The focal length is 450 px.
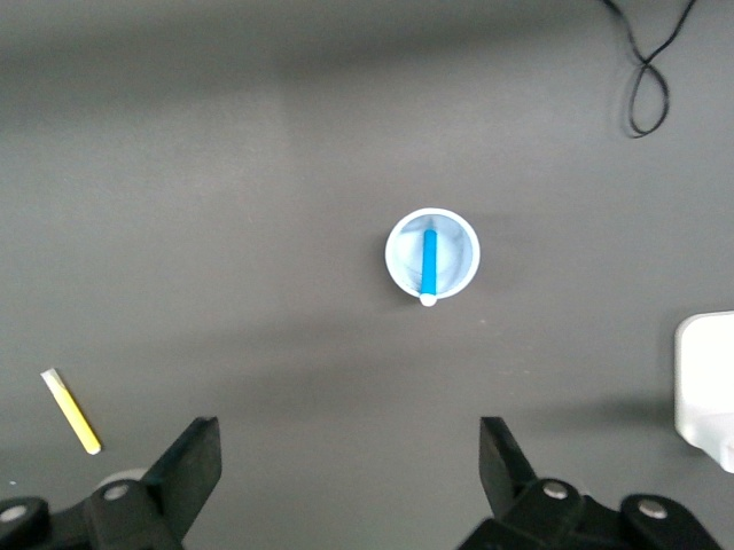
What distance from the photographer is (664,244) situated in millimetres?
508

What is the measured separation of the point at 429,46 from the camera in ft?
1.597

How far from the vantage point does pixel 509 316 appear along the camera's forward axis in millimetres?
540

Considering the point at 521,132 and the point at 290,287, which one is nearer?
the point at 521,132

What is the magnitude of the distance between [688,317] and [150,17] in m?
0.719

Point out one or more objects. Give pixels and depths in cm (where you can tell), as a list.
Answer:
- marker (429, 261): 44.5 cm
- cup (400, 256)

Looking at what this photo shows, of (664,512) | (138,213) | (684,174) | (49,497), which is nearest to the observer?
(664,512)

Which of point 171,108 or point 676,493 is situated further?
point 676,493

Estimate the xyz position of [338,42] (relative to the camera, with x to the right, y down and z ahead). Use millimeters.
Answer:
(-35, -262, 494)

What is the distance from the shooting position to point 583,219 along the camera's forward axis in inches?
20.08

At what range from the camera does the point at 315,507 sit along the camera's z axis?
61.6 centimetres

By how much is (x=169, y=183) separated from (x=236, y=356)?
23.4 cm

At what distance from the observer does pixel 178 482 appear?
0.121 metres

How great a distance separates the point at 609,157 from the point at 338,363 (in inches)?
15.82

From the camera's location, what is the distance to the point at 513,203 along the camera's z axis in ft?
1.682

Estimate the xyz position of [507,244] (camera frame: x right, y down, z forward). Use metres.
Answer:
(0.162, -0.038, 0.523)

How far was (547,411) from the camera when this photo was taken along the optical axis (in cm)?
56.0

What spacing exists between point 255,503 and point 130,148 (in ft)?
1.648
